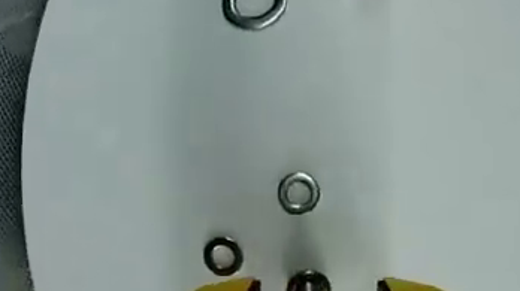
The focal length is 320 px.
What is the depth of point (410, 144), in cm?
15.4
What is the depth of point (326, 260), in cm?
14.4
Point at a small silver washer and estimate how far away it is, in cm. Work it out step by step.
Pixel: (296, 182)
Edge pixels: (292, 173), (305, 213)
Size in pixels = sqrt((305 - 292)**2 + (213 - 173)**2) = 42 px
Actual size ~ 2.0 cm
Depth = focal length * actual size / size in pixels = 320 * 2.0 / 42 = 15.2 cm
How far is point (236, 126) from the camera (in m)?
0.153
